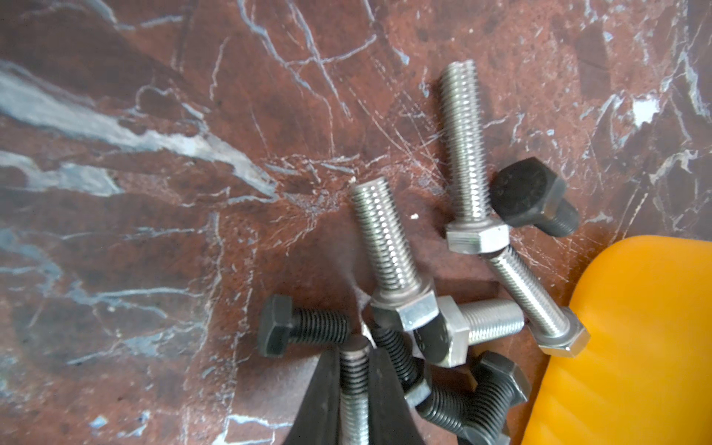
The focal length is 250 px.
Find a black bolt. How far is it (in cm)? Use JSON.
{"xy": [527, 190], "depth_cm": 9.8}
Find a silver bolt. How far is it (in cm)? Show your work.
Pixel: (404, 305)
Endpoints: (381, 177), (408, 330)
Span in pixels = sqrt((408 - 381)^2 + (330 - 177)^2) = 155 px
Real span: about 4.9 cm
Depth = focal length * real span / span in pixels = 250 * 4.9 / 155 = 7.9 cm
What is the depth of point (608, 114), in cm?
12.5
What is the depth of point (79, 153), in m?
0.071
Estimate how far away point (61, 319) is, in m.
0.077
